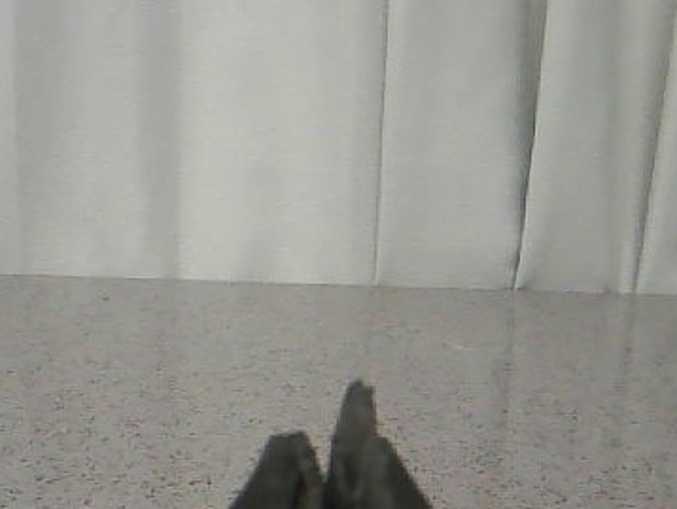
<question>distance from camera to pixel column 337, row 188?
(1) 42.3 cm
(2) 75.2 cm</question>
<answer>(2)</answer>
<question>Which has the lower depth value, pixel column 150, row 483 or the plain off-white pleated curtain at column 299, row 69?
(1) the plain off-white pleated curtain at column 299, row 69
(2) pixel column 150, row 483</question>
<answer>(2)</answer>
<question>What distance separates pixel column 505, row 280 from the camera?
(1) 22.6 cm
(2) 41.8 cm
(3) 12.2 cm
(4) 77.4 cm</question>
<answer>(4)</answer>
<question>How far back from the lens is pixel column 220, row 69?
(1) 33.9 cm
(2) 7.3 cm
(3) 72.9 cm
(4) 15.8 cm</question>
<answer>(3)</answer>
<question>Looking at this photo, what's the depth of pixel column 386, row 311?
(1) 587.3 cm
(2) 288.3 cm
(3) 69.5 cm
(4) 141.6 cm</question>
<answer>(3)</answer>
<question>How far do you reckon the plain off-white pleated curtain at column 299, row 69 is from pixel column 337, row 188?
(1) 18.3 cm
(2) 9.8 cm</question>
<answer>(2)</answer>
<question>Can you tell how far pixel column 180, row 140 is from the camera?
(1) 74.2 cm
(2) 242.4 cm
(3) 41.1 cm
(4) 134.2 cm</question>
<answer>(1)</answer>
<question>Tell me how far into the scene pixel column 441, row 220 sits, measured from the camera.
(1) 76.0 cm
(2) 319.8 cm
(3) 198.1 cm
(4) 122.7 cm</question>
<answer>(1)</answer>
